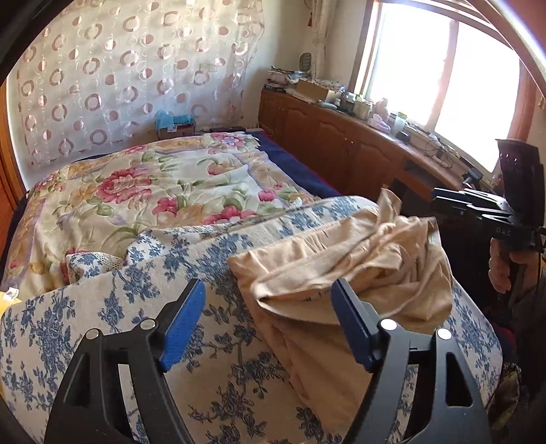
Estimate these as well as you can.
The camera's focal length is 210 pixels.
[request] What's the camera depth reading for the wooden cabinet located at <344, 143>? Reply in plain English.
[reply] Somewhere near 1.263 metres.
[request] Guess how far pixel <237, 152> is from the lens. Reply in plain English.
[reply] That's 1.019 metres.
[request] Estimate how far from the lens the blue-flowered cloth located at <112, 318> is. Reply in plain English.
[reply] 0.145 metres.
[request] Is it more than 0.5 metres from the camera to the flowered quilt located at <153, 191>? Reply YES or NO.
[reply] YES.
[request] Given pixel <282, 402> and pixel <308, 152>, return the one farther from the camera. Reply in plain English.
[reply] My answer is pixel <308, 152>.
[request] I want to know how far the flowered quilt located at <153, 191> is from the blue-flowered cloth located at <112, 318>. Reply in plain English.
[reply] Approximately 0.631 metres.
[request] In this picture, how far from the camera is pixel <202, 96>? Reply in plain English.
[reply] The depth is 1.456 metres.
